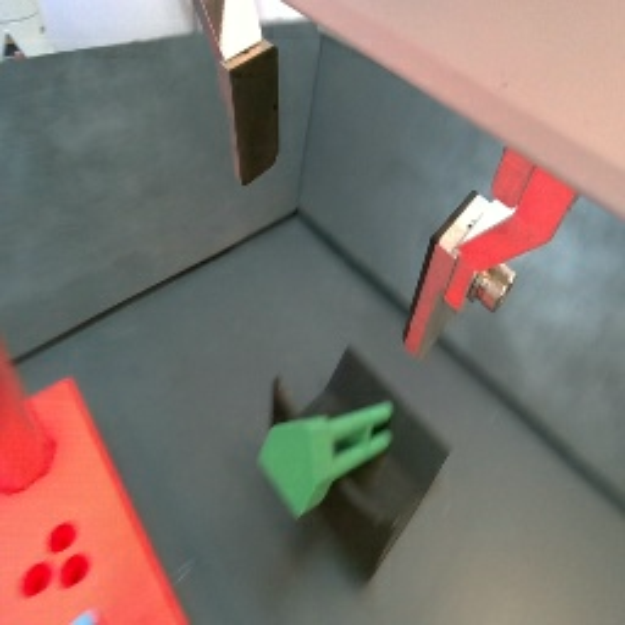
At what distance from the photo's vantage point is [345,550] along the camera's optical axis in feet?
0.998

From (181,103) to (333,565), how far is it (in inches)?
16.65

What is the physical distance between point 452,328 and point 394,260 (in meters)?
0.098

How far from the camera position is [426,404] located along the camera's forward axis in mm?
404

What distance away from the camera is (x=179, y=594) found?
27.7 cm

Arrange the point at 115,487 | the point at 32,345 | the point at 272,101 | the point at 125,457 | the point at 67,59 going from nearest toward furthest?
the point at 272,101 < the point at 115,487 < the point at 125,457 < the point at 32,345 < the point at 67,59

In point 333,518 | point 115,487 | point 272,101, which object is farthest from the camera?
point 333,518

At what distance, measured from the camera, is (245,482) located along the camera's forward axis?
0.332 m

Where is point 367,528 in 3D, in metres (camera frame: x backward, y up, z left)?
(-0.270, -0.114, -0.044)

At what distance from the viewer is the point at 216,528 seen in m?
0.307

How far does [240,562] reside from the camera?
295 mm

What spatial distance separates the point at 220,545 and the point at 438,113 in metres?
0.456

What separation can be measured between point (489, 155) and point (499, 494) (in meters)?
0.295

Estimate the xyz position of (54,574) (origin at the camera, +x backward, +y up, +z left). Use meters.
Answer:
(-0.231, -0.119, 0.153)

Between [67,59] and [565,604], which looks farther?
[67,59]

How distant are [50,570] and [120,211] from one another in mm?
284

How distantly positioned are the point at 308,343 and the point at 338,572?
187mm

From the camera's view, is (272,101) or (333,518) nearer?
(272,101)

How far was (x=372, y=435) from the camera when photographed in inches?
14.29

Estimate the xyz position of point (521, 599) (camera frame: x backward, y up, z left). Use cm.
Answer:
(-30.3, -17.1, -17.3)

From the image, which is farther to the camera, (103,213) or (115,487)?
(103,213)

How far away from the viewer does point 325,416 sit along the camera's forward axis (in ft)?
1.220

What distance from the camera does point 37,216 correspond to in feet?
1.248
